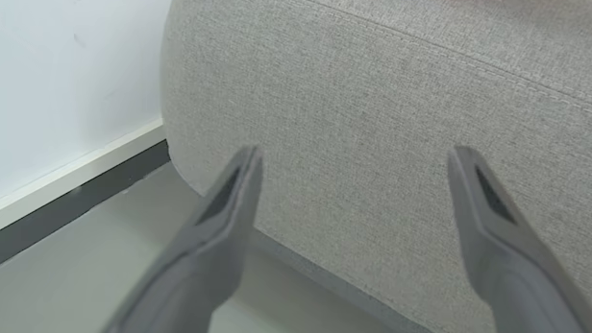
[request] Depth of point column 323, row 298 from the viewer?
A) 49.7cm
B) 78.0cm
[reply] A) 49.7cm
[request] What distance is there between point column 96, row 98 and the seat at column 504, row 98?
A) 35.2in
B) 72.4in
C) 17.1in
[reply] C) 17.1in
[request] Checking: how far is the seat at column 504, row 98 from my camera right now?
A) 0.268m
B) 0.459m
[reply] A) 0.268m
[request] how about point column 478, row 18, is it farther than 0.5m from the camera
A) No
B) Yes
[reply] A) No
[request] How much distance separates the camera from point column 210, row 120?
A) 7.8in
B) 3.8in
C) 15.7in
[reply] C) 15.7in
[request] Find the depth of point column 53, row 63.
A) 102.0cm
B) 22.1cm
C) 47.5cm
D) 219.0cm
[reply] C) 47.5cm
